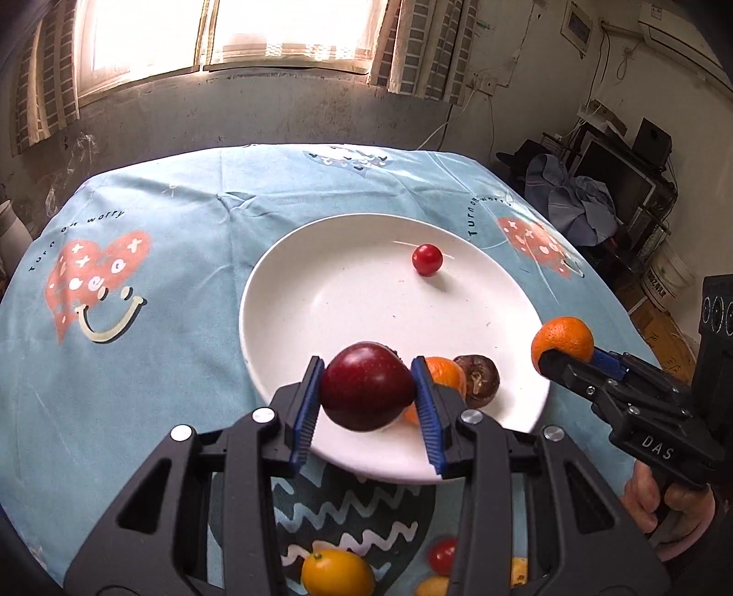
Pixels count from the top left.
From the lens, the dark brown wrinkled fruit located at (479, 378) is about 183 millimetres away.
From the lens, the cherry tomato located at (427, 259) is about 267 millimetres away.
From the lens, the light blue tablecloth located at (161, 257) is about 215 millimetres away.
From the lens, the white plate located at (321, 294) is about 236 millimetres away.
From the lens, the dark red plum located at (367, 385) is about 99 millimetres away.
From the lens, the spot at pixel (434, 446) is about 76 millimetres away.
